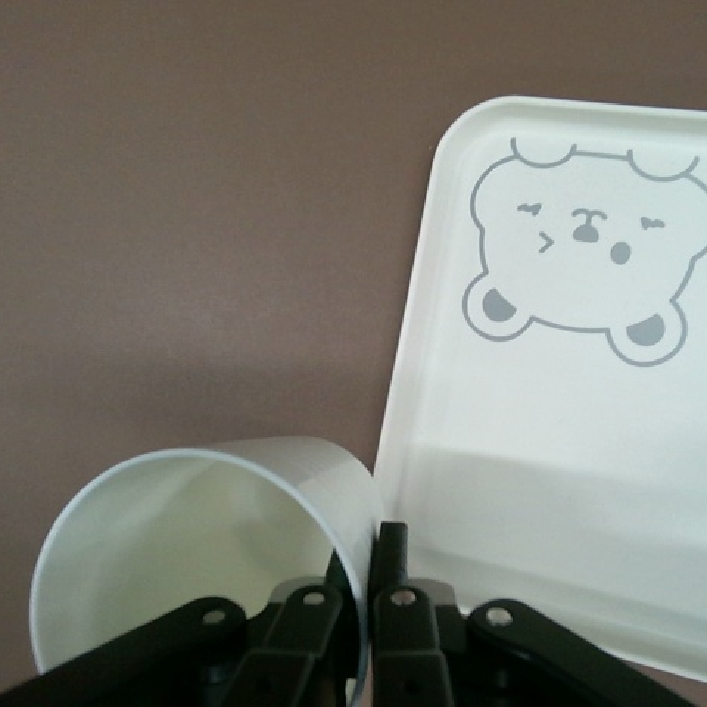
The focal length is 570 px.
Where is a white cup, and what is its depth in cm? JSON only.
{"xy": [234, 519], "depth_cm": 19.0}
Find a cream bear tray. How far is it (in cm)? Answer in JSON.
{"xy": [628, 448], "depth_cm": 23.7}
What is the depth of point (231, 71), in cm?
29.2
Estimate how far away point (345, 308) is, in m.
0.271
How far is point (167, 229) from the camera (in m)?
0.296
